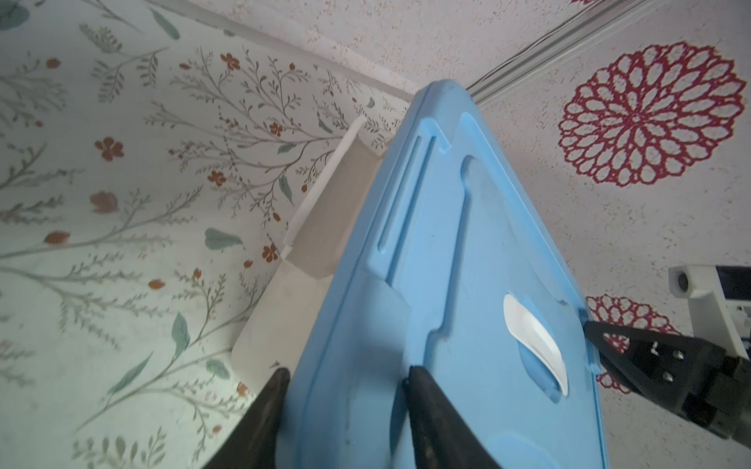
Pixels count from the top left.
Projected onto the approach axis, the distance from the fingertips to the light-blue lid at pixel [450, 245] comes to 2.3 inches.
Compared with the jaws, the light-blue lid at pixel [450, 245] is off to the right.
